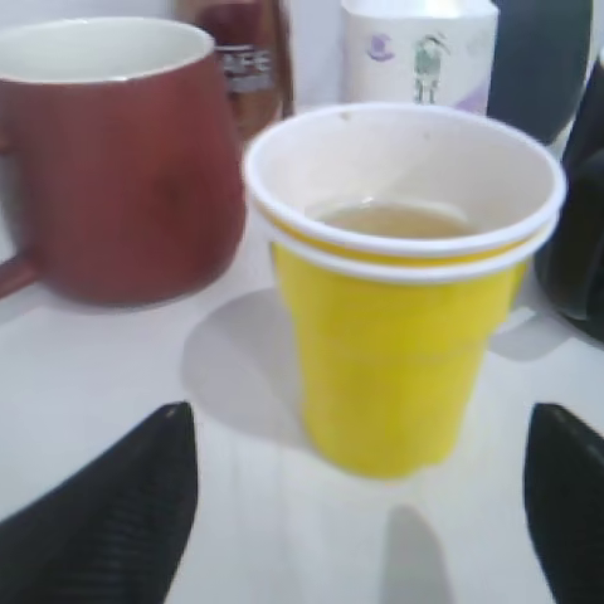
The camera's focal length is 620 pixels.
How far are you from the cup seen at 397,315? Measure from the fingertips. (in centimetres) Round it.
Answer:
About 3 cm.
